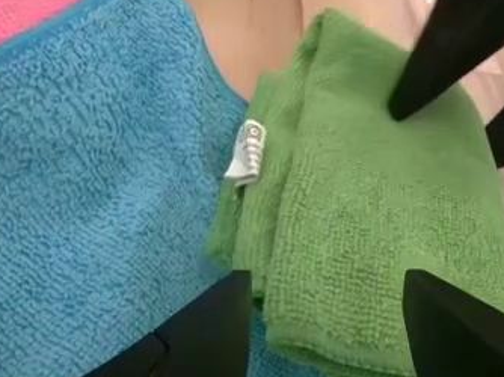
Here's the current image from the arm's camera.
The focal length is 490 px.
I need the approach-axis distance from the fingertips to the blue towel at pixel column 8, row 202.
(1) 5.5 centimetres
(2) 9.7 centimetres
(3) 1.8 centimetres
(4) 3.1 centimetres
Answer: 4
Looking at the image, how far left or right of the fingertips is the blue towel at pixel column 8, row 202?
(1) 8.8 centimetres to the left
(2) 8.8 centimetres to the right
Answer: 1
